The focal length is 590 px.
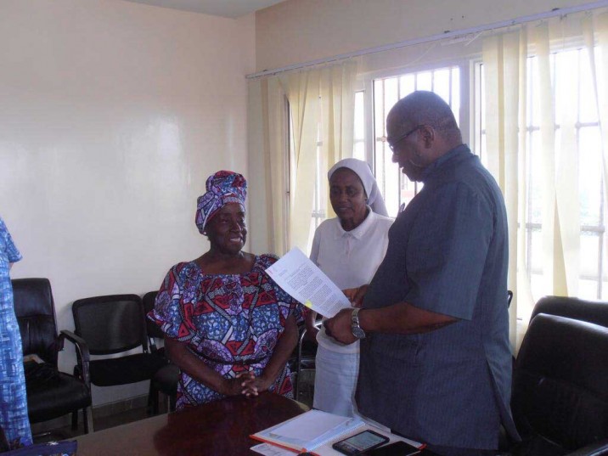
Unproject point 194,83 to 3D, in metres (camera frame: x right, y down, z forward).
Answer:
(-0.92, -1.21, 4.96)

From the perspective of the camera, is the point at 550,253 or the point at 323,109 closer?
the point at 550,253

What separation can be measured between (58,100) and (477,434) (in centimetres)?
372

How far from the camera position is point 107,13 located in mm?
4426

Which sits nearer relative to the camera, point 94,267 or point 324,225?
point 324,225

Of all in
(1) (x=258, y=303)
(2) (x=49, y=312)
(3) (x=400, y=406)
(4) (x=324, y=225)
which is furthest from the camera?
(2) (x=49, y=312)

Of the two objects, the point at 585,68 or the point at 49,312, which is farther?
the point at 49,312

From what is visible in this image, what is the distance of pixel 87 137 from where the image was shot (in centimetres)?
436

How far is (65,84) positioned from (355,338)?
3388 millimetres

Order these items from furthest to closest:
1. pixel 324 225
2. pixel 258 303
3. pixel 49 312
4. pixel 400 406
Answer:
pixel 49 312 → pixel 324 225 → pixel 258 303 → pixel 400 406

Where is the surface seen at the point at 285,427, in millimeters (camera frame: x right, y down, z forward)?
(-52, 569, 1682)

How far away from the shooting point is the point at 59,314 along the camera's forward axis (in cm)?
429

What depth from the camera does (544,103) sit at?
3.23 meters

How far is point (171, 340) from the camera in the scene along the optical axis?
2068 millimetres

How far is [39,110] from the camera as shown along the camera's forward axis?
4.14m

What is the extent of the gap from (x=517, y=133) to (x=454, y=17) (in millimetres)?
929

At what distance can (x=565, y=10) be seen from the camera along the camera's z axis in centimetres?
314

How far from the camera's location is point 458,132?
5.75 ft

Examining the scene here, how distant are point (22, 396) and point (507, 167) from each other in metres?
2.80

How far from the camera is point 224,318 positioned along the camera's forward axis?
6.72 ft

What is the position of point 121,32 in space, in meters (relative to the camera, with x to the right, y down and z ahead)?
(-1.39, -1.49, 4.51)

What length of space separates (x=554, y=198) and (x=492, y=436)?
1940mm

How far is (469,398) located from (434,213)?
522 mm
